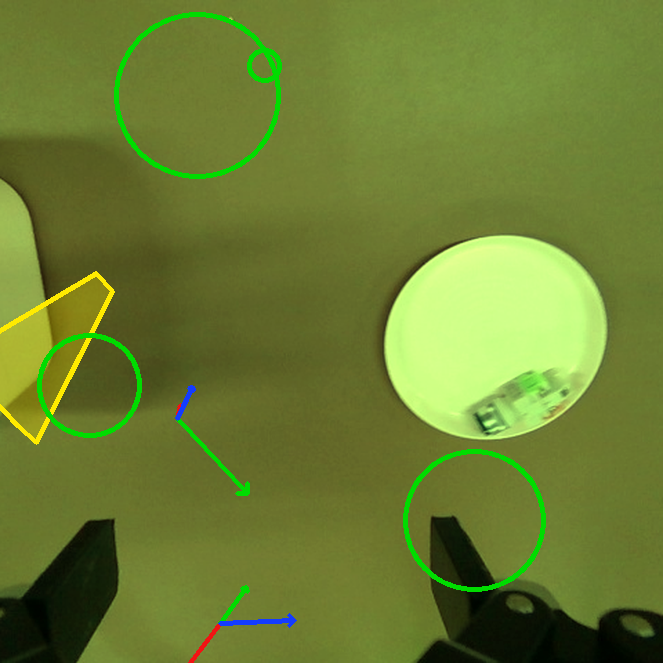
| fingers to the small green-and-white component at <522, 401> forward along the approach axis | 0.29 m |
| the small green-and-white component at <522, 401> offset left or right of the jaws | Right: 0.20 m |
